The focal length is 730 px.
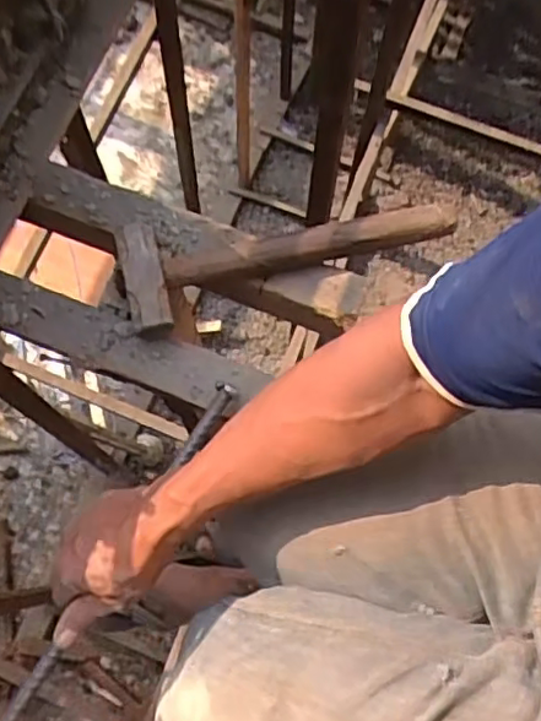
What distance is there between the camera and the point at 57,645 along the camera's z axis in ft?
1.83

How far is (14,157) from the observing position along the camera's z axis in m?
0.69

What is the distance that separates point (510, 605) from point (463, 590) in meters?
0.03

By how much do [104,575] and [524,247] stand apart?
372mm

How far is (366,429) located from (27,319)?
1.173 ft

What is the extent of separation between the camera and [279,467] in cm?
48.5

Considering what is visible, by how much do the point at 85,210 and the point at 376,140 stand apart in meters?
1.54

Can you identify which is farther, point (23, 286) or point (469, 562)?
point (23, 286)

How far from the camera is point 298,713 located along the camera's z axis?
1.630 ft

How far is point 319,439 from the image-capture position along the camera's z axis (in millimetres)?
471

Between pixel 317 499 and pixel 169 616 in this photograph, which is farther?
pixel 169 616

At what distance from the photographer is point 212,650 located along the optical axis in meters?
0.55

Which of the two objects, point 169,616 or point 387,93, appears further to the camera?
point 387,93

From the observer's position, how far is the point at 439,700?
1.608 feet

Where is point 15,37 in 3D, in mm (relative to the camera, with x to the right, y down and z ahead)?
(-231, -292, 655)

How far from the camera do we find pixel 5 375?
1.88 meters

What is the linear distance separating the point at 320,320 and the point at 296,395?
0.742 feet

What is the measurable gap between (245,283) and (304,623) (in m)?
0.30

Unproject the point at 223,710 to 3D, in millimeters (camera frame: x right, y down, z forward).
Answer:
(-32, 243, 512)

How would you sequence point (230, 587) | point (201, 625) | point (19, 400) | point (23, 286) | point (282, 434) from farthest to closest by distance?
1. point (19, 400)
2. point (230, 587)
3. point (23, 286)
4. point (201, 625)
5. point (282, 434)

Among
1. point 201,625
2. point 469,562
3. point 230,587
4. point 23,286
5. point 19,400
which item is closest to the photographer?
point 469,562

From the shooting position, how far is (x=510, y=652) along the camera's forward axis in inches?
20.23

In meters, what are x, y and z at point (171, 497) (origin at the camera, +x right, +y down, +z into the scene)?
(-0.070, 0.097, 0.519)
